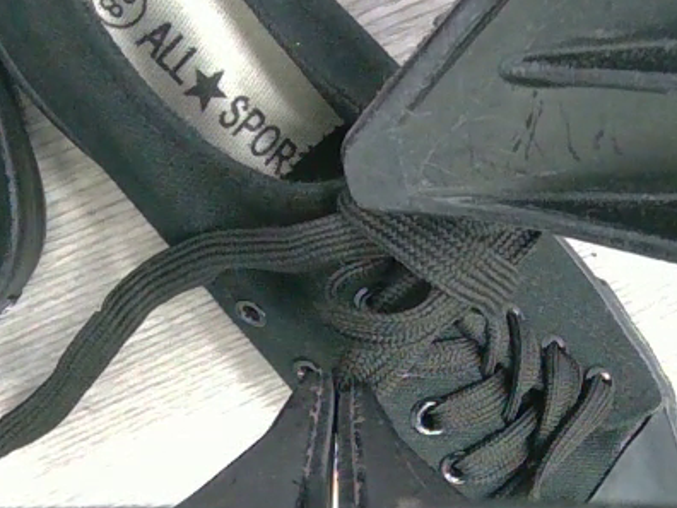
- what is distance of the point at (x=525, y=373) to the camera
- Approx. 172 mm
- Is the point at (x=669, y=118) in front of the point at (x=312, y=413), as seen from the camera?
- Yes
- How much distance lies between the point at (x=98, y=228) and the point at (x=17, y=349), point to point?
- Approx. 39 mm
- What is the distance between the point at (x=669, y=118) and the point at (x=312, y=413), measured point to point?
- Approx. 68 mm
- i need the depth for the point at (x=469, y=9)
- Approx. 97 mm
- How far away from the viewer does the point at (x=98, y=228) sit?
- Approx. 200 mm
